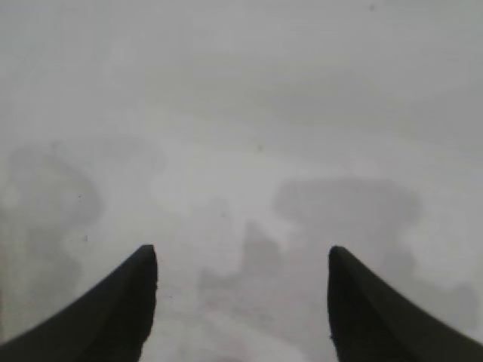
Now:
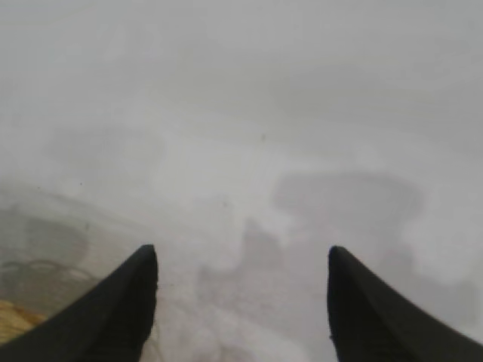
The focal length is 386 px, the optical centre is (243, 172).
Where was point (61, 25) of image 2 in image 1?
[61, 37]
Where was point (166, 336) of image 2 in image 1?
[166, 343]
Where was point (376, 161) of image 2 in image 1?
[371, 167]
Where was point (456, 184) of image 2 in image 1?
[449, 189]
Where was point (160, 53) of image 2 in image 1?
[158, 64]
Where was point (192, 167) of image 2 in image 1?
[191, 174]
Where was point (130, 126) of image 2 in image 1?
[129, 135]
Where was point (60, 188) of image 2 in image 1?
[60, 197]
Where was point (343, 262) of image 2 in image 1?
on the gripper
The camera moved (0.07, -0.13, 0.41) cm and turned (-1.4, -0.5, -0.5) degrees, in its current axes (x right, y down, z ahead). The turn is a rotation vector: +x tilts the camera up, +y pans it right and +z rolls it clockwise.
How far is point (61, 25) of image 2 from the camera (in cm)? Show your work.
Match in image 1: (61, 37)
Lens distortion: small
Without the rotation = (61, 37) rotated by (1.4, 0.5, 0.5) degrees = (65, 25)
Parallax in x = 65 - 61 = 4 px, too small to triangulate
Estimated depth ≈ 30.8 cm
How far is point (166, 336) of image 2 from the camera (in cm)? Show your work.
Match in image 1: (166, 343)
Lens distortion: small
Without the rotation = (166, 343) rotated by (1.4, 0.5, 0.5) degrees = (169, 331)
Parallax in y = 331 - 336 = -5 px, too small to triangulate
Estimated depth ≈ 24.2 cm
